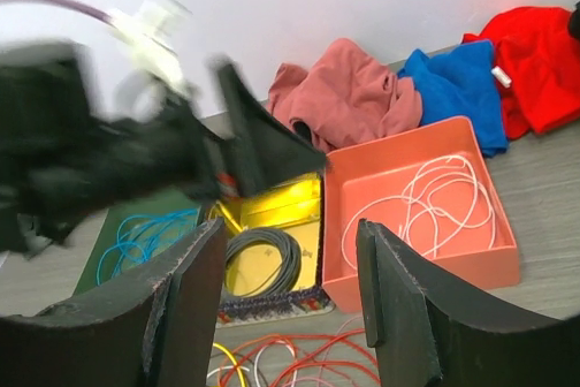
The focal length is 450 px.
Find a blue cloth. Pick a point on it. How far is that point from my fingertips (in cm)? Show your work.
Where the fingertips would meet: pixel (291, 234), depth ≈ 14.9 cm
Blue cloth: pixel (455, 83), depth ≈ 59.3 cm
Forward = object depth - fingertip depth = 59.3 - 14.9 = 44.4 cm
Right of the fingertips ≈ 20.8 cm
Down from the fingertips ≈ -14.6 cm
Distance = √(forward² + right² + down²) = √(44.4² + 20.8² + (-14.6)²) = 51.2 cm
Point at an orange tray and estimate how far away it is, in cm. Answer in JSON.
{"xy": [368, 172], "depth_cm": 59.6}
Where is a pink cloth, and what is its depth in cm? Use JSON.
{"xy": [350, 100], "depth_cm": 63.0}
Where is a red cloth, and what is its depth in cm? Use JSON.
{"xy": [549, 68], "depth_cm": 53.3}
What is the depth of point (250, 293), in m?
0.54
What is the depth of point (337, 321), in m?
0.48
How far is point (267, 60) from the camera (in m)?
0.79
